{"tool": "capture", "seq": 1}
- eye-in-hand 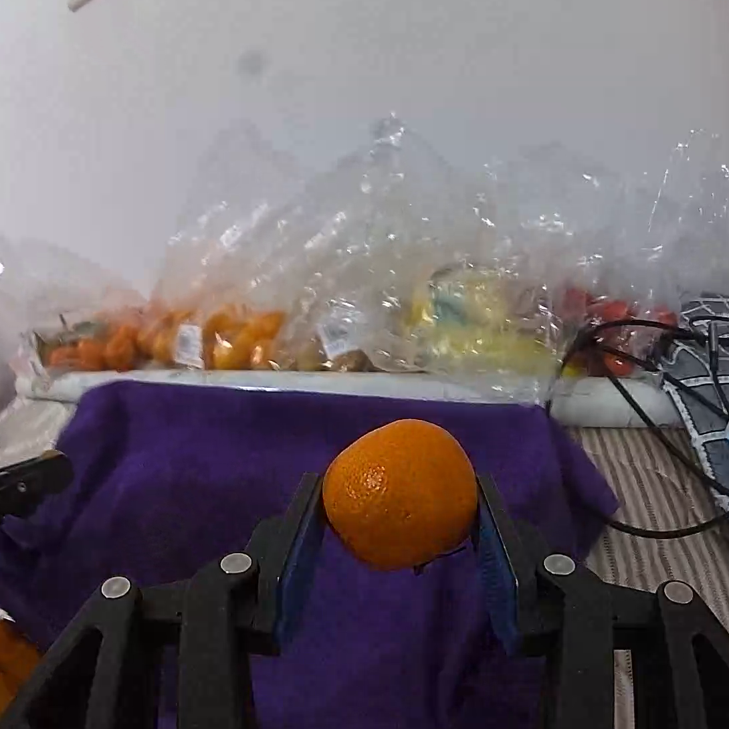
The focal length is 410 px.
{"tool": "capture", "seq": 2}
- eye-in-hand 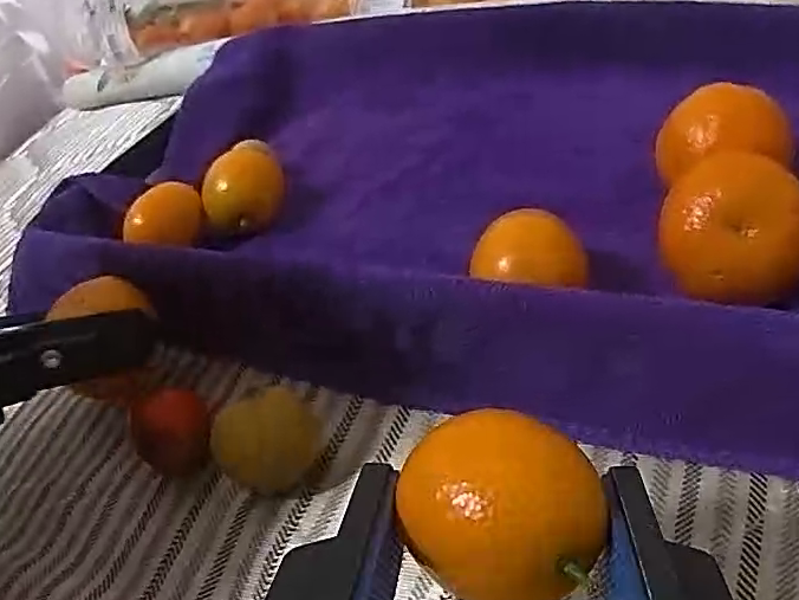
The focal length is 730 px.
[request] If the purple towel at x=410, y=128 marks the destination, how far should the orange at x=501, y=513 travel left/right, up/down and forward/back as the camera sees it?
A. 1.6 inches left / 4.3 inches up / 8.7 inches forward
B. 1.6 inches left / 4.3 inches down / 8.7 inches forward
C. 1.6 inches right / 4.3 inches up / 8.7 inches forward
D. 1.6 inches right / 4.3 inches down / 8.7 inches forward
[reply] A
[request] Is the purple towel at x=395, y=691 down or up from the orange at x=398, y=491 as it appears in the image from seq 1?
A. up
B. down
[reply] B
